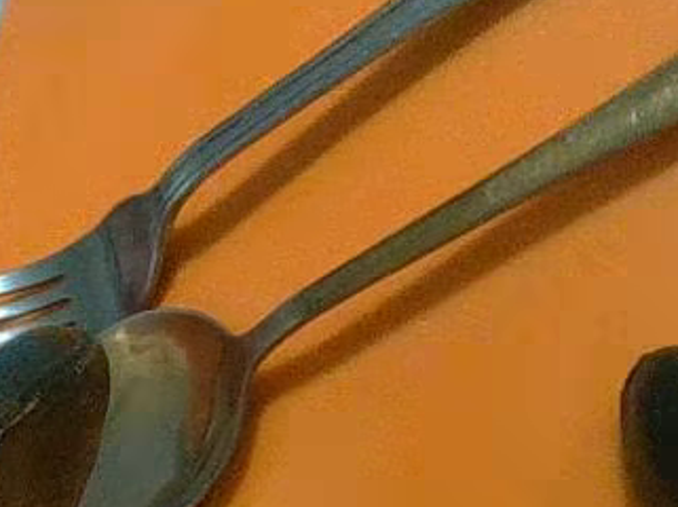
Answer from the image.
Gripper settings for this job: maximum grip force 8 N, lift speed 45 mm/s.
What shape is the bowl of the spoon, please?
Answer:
Rounded, like an oval.
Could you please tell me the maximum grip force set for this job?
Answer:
The maximum grip force is set to 8 N.
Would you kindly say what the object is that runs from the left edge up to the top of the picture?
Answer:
It is a metal fork.
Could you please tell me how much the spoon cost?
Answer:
Can't tell from the photo.
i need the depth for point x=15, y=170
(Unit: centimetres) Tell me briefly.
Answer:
About 18.0 centimetres from the camera.
